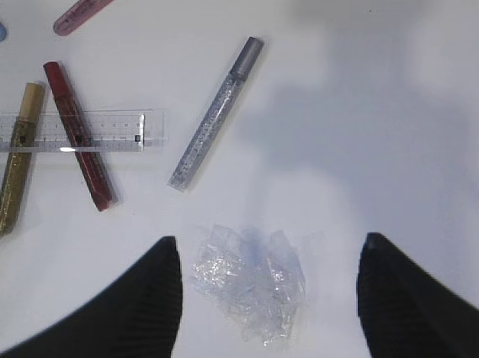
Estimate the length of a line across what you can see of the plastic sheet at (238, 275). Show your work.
Real span ≈ 8.4 cm
Opposite edges: (196, 259), (302, 299)
Span in pixels = √((302 − 196)² + (299 − 259)²) = 113 px
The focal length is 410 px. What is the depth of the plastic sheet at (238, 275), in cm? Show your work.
Depth = focal length × real span / span in pixels = 410 × 8.4 / 113 = 30.5 cm
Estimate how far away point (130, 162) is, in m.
0.332
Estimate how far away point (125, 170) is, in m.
0.332
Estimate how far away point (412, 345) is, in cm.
8.2
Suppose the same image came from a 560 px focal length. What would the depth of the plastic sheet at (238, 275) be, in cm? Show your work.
Depth = focal length × real span / span in pixels = 560 × 8.4 / 113 = 41.6 cm
